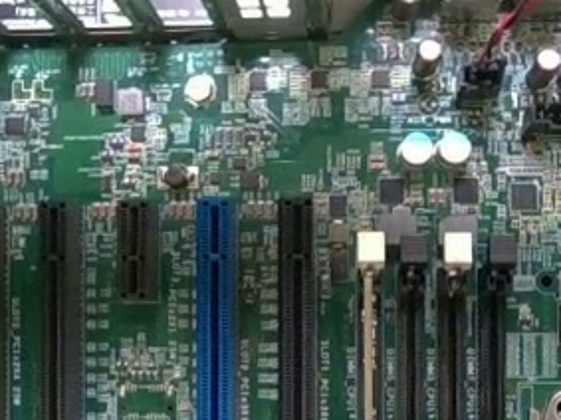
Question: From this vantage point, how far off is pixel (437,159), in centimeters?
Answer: roughly 20.2 cm

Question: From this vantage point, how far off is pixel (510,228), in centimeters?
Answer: roughly 20.0 cm

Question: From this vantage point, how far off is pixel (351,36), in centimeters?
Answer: roughly 21.2 cm

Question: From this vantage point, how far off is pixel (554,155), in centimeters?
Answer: roughly 20.2 cm

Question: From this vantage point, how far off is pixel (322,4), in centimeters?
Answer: roughly 19.6 cm

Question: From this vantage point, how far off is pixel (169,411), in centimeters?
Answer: roughly 20.1 cm

